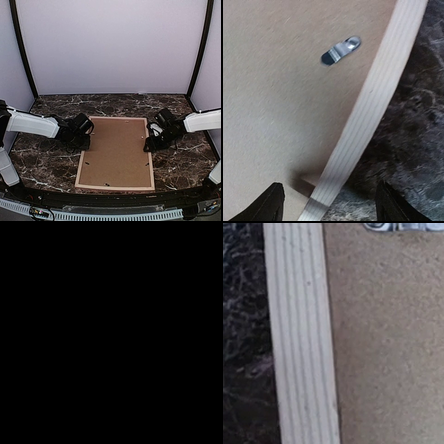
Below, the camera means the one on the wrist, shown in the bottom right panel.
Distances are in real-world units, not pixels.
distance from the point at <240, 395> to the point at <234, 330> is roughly 1.9 centimetres
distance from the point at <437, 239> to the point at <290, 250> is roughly 4.2 centimetres
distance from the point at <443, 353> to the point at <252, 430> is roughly 5.8 centimetres
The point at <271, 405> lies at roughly 10.9 centimetres from the camera.
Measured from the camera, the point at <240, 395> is 10.8 centimetres away.
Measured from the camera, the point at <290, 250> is 9.4 centimetres away.
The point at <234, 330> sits 10.8 centimetres from the camera.
